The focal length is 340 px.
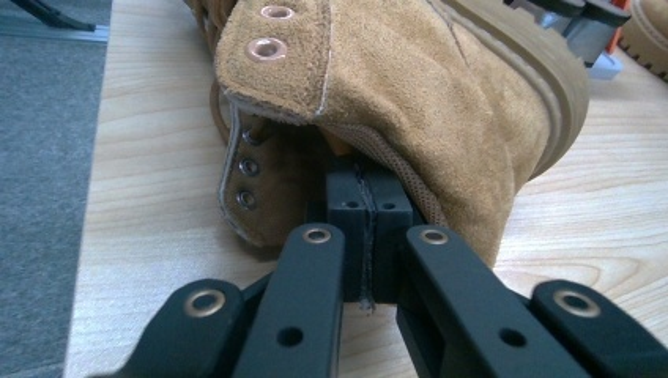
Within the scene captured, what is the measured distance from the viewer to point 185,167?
0.161 m

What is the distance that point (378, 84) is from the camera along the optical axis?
90mm

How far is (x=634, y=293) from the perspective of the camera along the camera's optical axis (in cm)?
19.8

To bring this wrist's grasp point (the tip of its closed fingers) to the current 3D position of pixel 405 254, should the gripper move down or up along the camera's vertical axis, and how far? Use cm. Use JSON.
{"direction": "down", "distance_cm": 1.9}

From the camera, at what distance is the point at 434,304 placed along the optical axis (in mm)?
63

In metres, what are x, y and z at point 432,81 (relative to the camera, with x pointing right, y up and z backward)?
(0.028, 0.031, -0.097)

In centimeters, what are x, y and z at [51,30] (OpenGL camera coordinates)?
(-84.1, 47.2, -101.1)

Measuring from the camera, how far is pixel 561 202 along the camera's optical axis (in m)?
0.229

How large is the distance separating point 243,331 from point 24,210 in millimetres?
916

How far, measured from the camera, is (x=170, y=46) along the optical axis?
20.8 cm

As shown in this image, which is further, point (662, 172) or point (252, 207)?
point (662, 172)

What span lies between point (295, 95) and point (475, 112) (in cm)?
5.5

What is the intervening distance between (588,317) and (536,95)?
0.112 metres

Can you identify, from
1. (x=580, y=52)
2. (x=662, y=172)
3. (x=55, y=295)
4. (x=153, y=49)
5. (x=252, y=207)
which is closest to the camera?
(x=252, y=207)

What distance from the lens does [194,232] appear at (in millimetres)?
144

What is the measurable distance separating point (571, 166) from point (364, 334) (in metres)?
0.220

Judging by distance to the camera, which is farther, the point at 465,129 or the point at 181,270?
the point at 181,270

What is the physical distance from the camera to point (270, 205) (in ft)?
0.397

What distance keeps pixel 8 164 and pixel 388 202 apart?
100.3cm

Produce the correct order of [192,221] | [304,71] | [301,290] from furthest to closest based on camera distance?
1. [192,221]
2. [304,71]
3. [301,290]

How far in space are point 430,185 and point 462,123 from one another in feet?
0.068

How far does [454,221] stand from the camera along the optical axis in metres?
0.098

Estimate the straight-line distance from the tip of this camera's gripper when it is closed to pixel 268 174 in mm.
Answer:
28

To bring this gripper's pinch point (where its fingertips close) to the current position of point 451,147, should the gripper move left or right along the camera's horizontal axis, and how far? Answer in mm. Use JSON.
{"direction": "right", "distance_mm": 28}

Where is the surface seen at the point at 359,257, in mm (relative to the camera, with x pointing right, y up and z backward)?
(6, -17, -84)

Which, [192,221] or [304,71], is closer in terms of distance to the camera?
[304,71]

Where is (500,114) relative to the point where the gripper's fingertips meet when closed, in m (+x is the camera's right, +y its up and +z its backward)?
(0.059, 0.024, -0.021)
